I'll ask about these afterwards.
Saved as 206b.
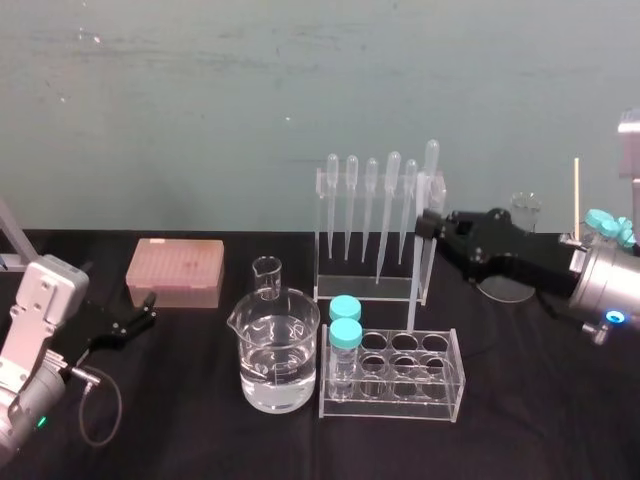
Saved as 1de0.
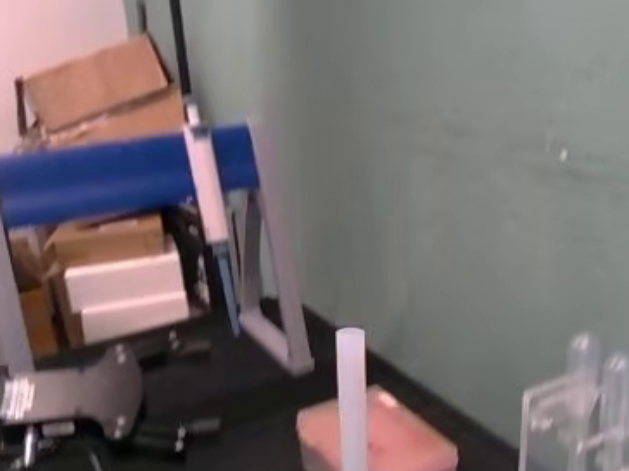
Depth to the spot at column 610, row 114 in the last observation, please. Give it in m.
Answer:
0.76 m
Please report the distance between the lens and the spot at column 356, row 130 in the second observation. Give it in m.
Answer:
1.25 m
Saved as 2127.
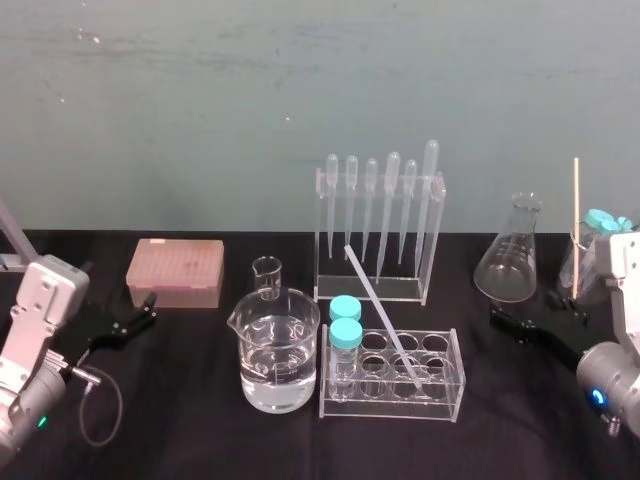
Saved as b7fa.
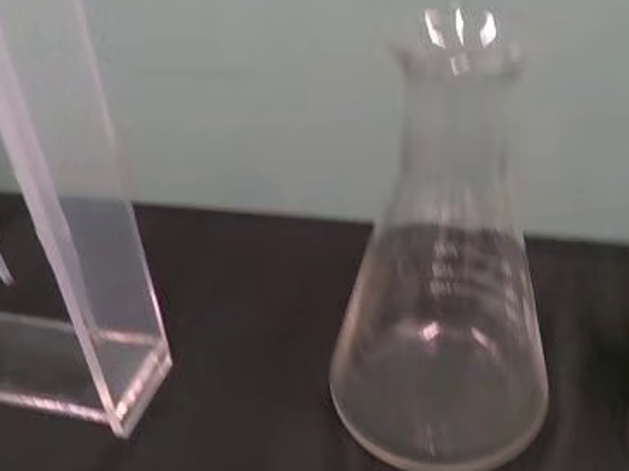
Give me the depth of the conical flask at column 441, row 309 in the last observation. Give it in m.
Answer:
0.22 m
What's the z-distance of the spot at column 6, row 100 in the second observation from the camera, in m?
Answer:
2.49 m
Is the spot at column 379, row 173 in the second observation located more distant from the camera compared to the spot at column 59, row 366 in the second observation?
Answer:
Yes
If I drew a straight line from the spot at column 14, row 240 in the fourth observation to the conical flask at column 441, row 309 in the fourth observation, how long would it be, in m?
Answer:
0.27 m
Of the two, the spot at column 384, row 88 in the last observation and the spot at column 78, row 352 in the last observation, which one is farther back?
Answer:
The spot at column 384, row 88 in the last observation
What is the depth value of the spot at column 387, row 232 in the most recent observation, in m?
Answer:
0.22 m
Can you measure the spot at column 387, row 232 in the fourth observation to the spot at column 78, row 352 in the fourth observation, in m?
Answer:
0.16 m
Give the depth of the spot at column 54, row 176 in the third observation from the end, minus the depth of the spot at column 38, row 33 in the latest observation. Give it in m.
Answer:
0.44 m
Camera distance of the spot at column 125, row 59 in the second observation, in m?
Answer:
1.80 m
